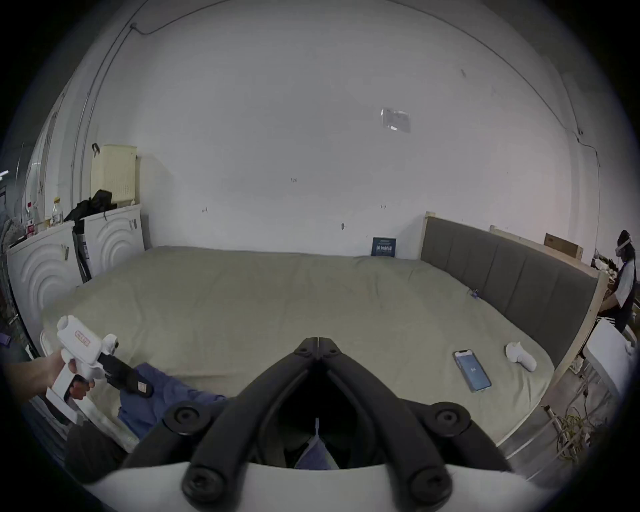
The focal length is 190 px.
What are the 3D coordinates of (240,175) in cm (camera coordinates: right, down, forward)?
(-52.8, -53.3, 111.2)

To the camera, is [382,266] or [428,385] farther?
[382,266]

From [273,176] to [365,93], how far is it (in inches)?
34.31

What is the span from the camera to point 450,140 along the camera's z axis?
106.6 centimetres

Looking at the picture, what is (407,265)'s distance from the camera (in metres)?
1.05

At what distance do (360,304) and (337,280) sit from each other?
0.20m

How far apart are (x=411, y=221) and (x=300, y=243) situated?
0.81 meters

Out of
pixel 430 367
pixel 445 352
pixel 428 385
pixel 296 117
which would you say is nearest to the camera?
pixel 428 385

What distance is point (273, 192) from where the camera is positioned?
115.7cm

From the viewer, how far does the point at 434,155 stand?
110.9cm

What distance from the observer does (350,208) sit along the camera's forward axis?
121.3 cm

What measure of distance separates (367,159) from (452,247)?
29.90 inches

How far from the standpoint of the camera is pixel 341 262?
1.08 m

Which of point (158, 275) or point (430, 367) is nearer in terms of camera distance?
point (430, 367)

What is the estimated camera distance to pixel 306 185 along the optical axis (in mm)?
1155

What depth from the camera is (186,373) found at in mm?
300

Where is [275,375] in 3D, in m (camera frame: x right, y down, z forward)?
(-0.019, 0.051, 0.070)

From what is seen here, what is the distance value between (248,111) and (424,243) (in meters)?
1.51

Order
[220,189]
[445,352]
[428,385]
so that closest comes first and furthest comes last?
[428,385] → [445,352] → [220,189]

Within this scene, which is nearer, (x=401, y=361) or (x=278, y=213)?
(x=401, y=361)

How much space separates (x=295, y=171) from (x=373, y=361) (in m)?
1.11

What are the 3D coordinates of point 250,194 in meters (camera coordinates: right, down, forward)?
(-0.460, -0.406, 1.153)

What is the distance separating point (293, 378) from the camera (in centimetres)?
7.0
